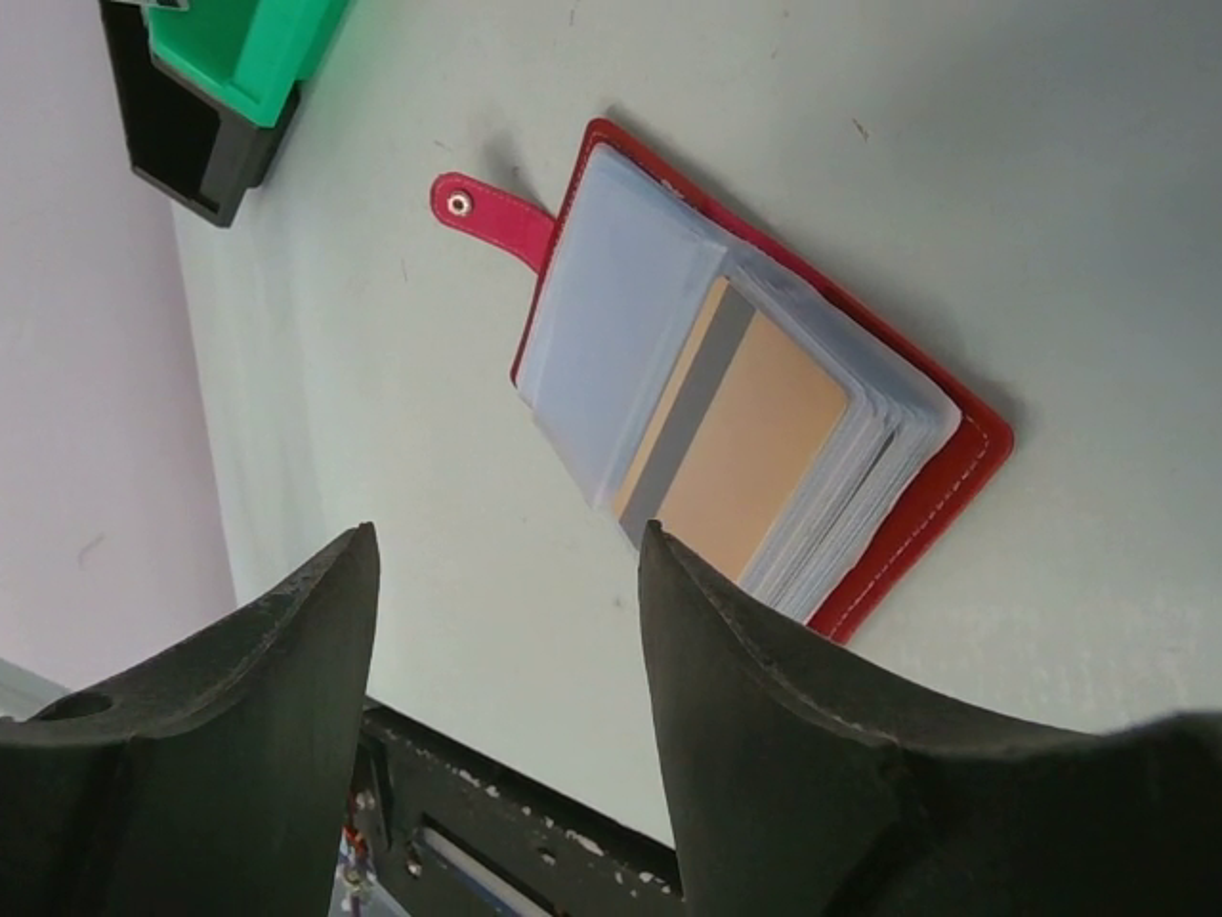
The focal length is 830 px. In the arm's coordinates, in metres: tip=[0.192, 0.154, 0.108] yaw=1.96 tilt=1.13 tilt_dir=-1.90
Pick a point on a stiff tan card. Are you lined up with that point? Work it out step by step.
Stiff tan card: at (753, 405)
Where the gripper would land if lowered straight down: (800, 485)
Error right in the image ≈ -0.018 m
Error up in the image ≈ 0.016 m
Image right, in the arm's axes = (cos(yaw), sin(yaw)) = (cos(1.96), sin(1.96)) = (-0.379, 0.925)
Image up, in the arm's axes = (-sin(yaw), cos(yaw)) = (-0.925, -0.379)
Move = error right * image right + error up * image up = -0.018 * (-0.379, 0.925) + 0.016 * (-0.925, -0.379) = (-0.008, -0.023) m
Target = tip + move = (0.192, 0.154) + (-0.008, -0.023) = (0.184, 0.131) m
Length of the move = sqrt((-0.008)^2 + (-0.023)^2) = 0.024 m
Lined up (within 0.02 m)? 0.024 >= 0.02, so no
